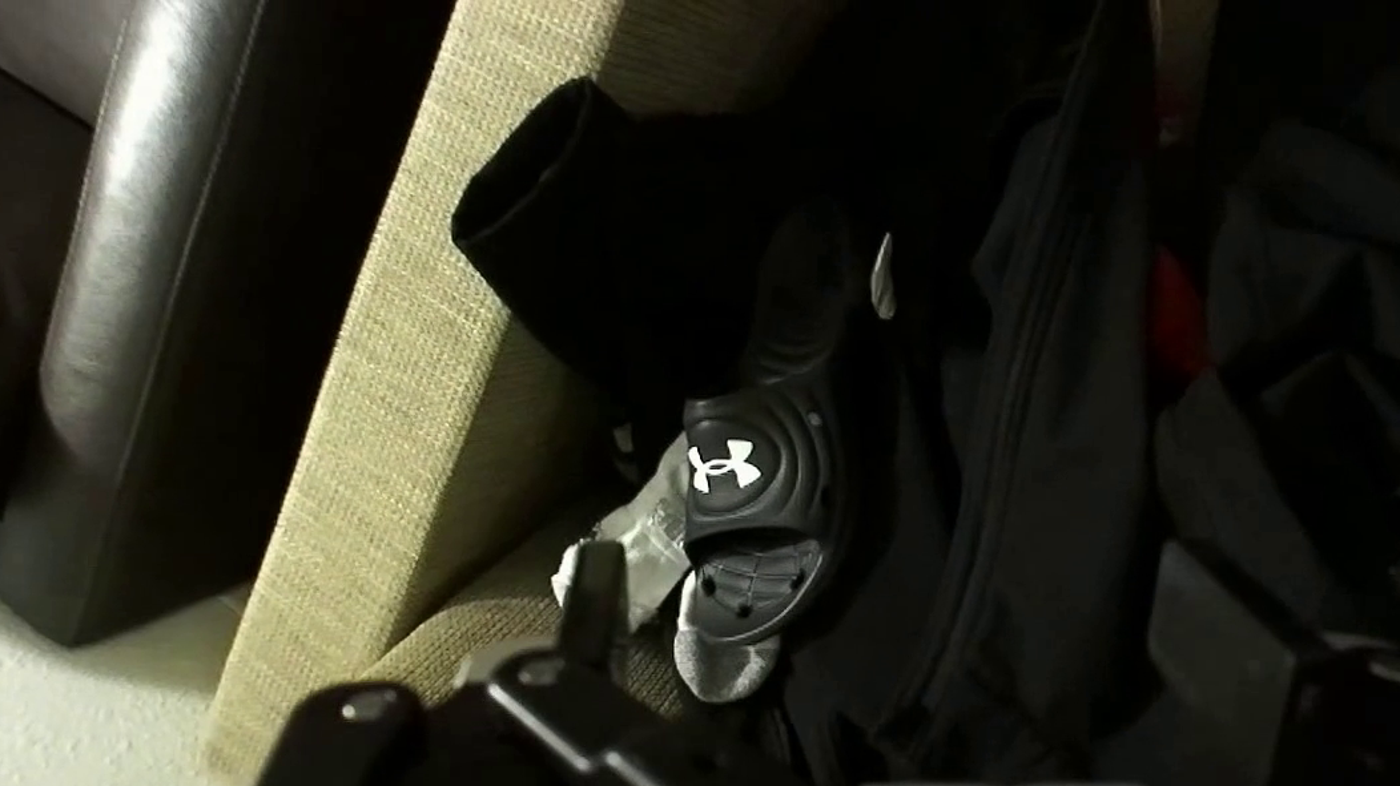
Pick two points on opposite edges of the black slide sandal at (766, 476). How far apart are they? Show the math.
Real size ≈ 27.3 cm
Edges: (749, 642), (795, 211)
Apparent size = sqrt((795 - 749)^2 + (642 - 211)^2) = 433 px
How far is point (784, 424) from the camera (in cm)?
56.0
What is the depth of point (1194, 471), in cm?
44.3
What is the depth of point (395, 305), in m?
0.603
